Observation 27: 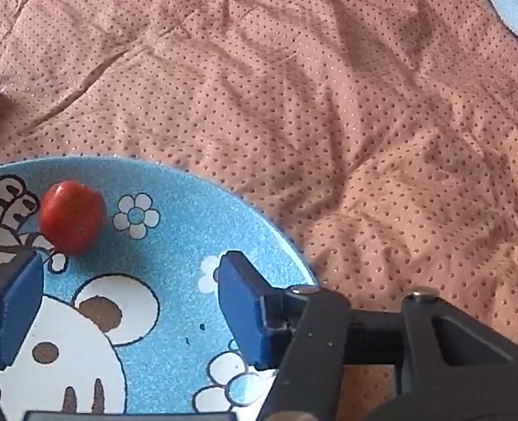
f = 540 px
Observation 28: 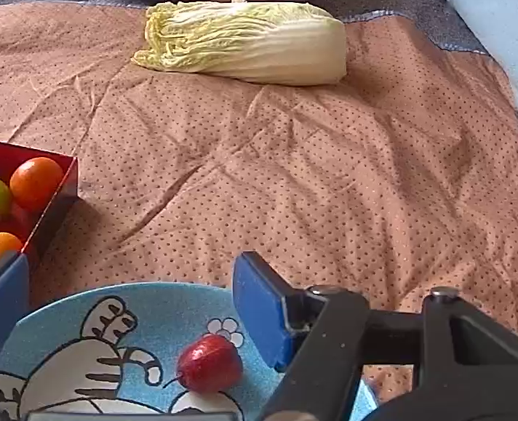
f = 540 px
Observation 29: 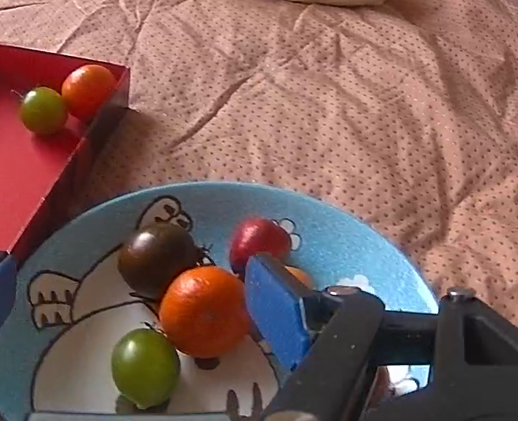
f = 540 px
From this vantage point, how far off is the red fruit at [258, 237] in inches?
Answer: 10.6 inches
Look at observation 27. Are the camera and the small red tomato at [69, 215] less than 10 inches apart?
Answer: yes
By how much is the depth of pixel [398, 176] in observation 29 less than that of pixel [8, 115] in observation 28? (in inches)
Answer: 3.8 inches
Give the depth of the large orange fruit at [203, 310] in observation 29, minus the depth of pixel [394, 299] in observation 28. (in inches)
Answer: -4.3 inches
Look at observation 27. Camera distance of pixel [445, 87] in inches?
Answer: 13.8 inches
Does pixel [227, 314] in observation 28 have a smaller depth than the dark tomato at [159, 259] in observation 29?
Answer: no
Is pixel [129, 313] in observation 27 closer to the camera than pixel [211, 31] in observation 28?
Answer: yes
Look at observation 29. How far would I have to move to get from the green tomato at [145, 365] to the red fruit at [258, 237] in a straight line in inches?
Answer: 3.4 inches
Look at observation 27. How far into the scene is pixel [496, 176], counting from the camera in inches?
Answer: 11.7 inches
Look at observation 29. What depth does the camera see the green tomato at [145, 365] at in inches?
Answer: 8.4 inches
